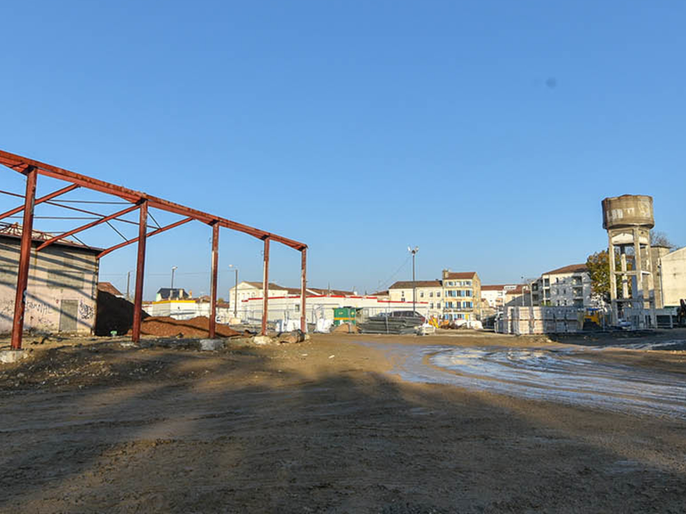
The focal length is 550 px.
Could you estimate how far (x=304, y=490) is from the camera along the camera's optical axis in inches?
198

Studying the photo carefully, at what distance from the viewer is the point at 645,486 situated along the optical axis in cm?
519

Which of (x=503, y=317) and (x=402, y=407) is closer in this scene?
(x=402, y=407)

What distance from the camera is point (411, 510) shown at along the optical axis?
453cm

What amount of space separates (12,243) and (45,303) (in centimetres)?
358

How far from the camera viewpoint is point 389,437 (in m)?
7.28

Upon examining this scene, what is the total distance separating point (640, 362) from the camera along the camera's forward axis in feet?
67.7

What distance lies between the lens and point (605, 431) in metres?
7.68

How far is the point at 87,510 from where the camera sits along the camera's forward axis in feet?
14.6

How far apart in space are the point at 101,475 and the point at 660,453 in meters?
6.14

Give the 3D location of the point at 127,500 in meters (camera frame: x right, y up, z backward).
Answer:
(-1.79, -2.03, -4.69)

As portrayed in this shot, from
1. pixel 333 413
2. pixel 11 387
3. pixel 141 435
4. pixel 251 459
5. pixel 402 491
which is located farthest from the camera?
pixel 11 387

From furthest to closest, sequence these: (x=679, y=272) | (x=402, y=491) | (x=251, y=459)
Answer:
(x=679, y=272), (x=251, y=459), (x=402, y=491)

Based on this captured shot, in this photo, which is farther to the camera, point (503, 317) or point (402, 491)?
point (503, 317)

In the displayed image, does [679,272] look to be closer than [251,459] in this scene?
No

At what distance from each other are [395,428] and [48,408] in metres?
5.81

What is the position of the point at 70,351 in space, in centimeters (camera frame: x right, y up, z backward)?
(-760, -265, -1563)

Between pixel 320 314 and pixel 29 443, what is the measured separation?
52.4 m

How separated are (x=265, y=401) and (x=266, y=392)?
117cm

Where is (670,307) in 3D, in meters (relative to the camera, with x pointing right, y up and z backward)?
(38.79, -6.01, -63.96)

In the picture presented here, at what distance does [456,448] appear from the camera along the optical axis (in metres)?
6.66

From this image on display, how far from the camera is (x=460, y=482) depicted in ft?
17.5

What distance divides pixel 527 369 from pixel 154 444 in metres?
13.7
